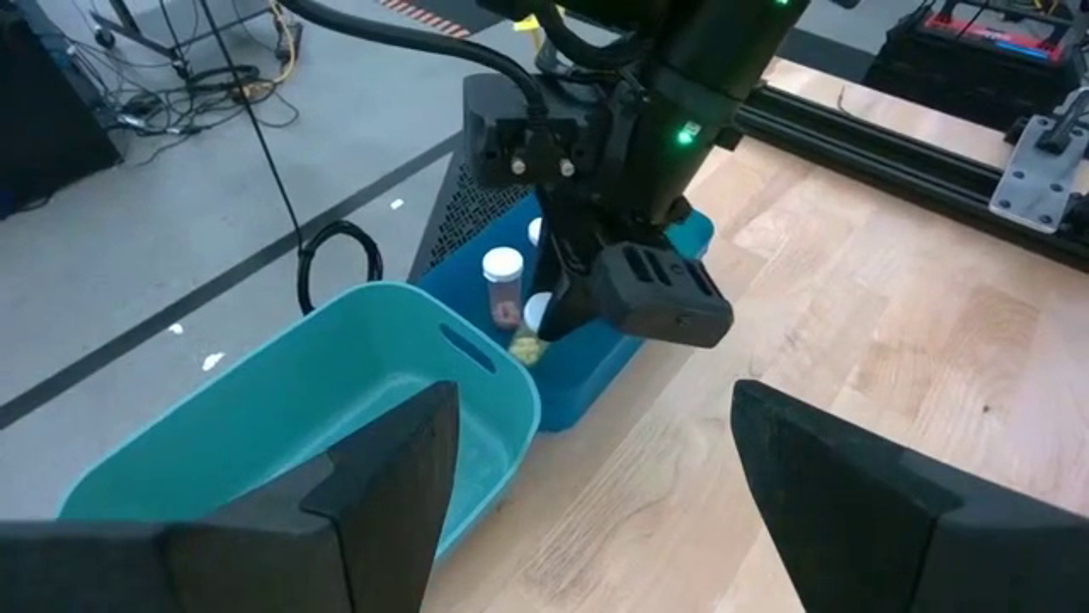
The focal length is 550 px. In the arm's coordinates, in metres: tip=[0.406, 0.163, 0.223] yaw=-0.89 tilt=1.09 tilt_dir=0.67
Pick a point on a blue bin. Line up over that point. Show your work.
Blue bin: at (460, 288)
Going straight down, the gripper lands: below the picture
Offset right in the picture ≈ -0.069 m
Offset up in the picture ≈ 0.215 m
Picture right, in the arm's axes = (cos(yaw), sin(yaw)) = (cos(-0.89), sin(-0.89)) = (0.629, -0.777)
Picture up, in the arm's axes = (-sin(yaw), cos(yaw)) = (0.777, 0.629)
Move = offset right * picture right + offset up * picture up = -0.069 * (0.629, -0.777) + 0.215 * (0.777, 0.629) = (0.124, 0.189) m
Goal = tip + move = (0.406, 0.163) + (0.124, 0.189) = (0.530, 0.352) m
Length of the move = sqrt(0.124^2 + 0.189^2) = 0.226 m
Lined up already (within 0.02 m)? 0.226 >= 0.02, so no
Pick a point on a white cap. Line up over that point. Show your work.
White cap: at (501, 257)
Going straight down, the gripper lands: below the picture
Offset right in the picture ≈ -0.039 m
Offset up in the picture ≈ 0.213 m
Picture right, in the arm's axes = (cos(yaw), sin(yaw)) = (cos(-0.89), sin(-0.89)) = (0.629, -0.777)
Picture up, in the arm's axes = (-sin(yaw), cos(yaw)) = (0.777, 0.629)
Move = offset right * picture right + offset up * picture up = -0.039 * (0.629, -0.777) + 0.213 * (0.777, 0.629) = (0.141, 0.164) m
Goal = tip + move = (0.406, 0.163) + (0.141, 0.164) = (0.547, 0.327) m
Length of the move = sqrt(0.141^2 + 0.164^2) = 0.216 m
Lined up already (within 0.02 m)? 0.216 >= 0.02, so no
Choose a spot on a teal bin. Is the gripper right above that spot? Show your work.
Teal bin: at (383, 343)
Going straight down, the gripper lands: below the picture
Offset right in the picture ≈ -0.112 m
Offset up in the picture ≈ 0.164 m
Picture right, in the arm's axes = (cos(yaw), sin(yaw)) = (cos(-0.89), sin(-0.89)) = (0.629, -0.777)
Picture up, in the arm's axes = (-sin(yaw), cos(yaw)) = (0.777, 0.629)
Move = offset right * picture right + offset up * picture up = -0.112 * (0.629, -0.777) + 0.164 * (0.777, 0.629) = (0.057, 0.190) m
Goal = tip + move = (0.406, 0.163) + (0.057, 0.190) = (0.463, 0.353) m
Length of the move = sqrt(0.057^2 + 0.190^2) = 0.198 m
Lined up (within 0.02 m)? 0.198 >= 0.02, so no
